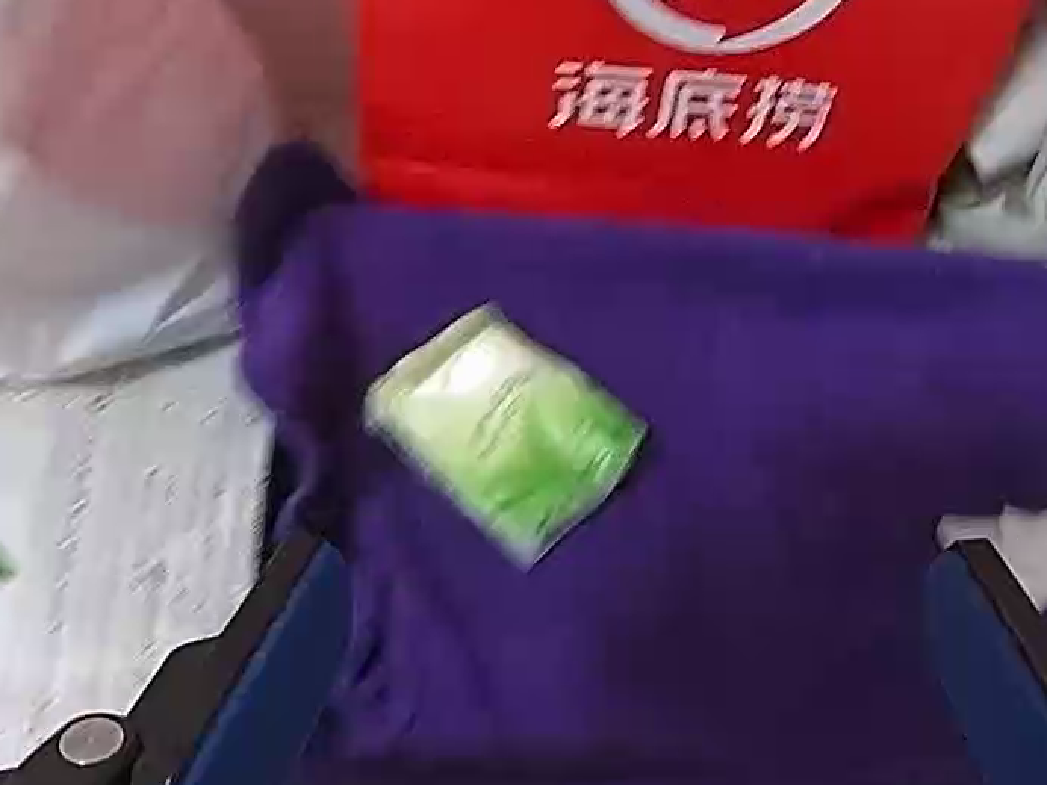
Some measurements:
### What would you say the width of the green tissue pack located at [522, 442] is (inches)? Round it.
Something like 3 inches.

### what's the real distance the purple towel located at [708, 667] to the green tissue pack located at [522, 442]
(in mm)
91 millimeters or so.

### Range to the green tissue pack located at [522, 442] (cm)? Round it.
That's 29 centimeters.

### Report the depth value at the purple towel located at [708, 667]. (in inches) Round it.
Estimated at 11 inches.

